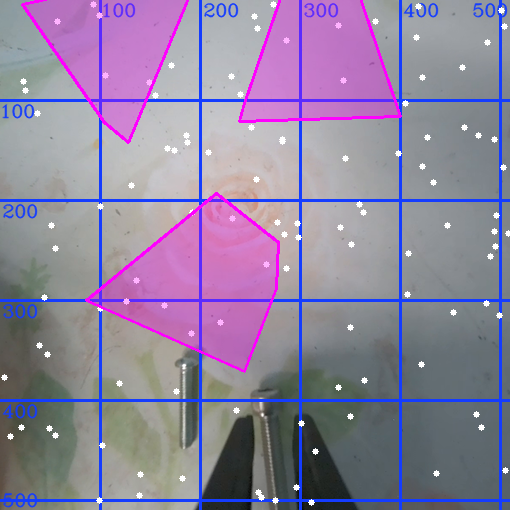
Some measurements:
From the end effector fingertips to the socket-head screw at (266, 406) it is 0.026 m.
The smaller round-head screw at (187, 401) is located 0.047 m from the end effector's fingertips.
